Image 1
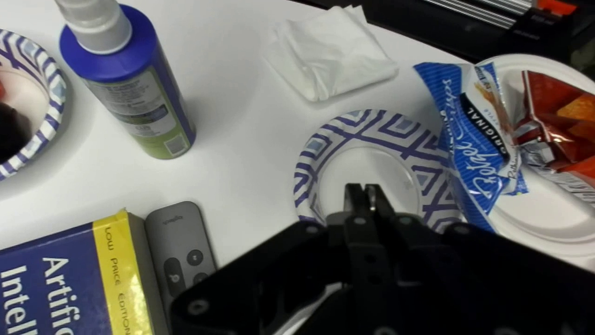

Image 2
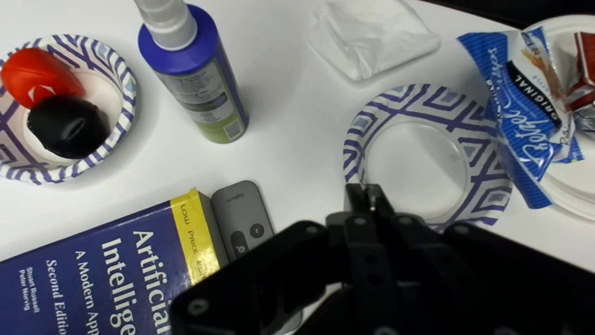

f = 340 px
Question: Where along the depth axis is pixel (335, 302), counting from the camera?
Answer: 90 mm

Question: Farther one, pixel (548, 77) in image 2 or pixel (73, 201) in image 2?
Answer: Pixel (73, 201) in image 2

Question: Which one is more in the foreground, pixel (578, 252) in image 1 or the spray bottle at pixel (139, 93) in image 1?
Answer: The spray bottle at pixel (139, 93) in image 1

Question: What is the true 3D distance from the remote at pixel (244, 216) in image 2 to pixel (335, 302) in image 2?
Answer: 235 mm

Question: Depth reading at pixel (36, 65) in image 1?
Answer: 295 mm

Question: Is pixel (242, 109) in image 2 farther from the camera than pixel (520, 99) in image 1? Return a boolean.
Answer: False

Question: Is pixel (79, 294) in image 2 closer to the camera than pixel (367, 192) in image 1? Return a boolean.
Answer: False

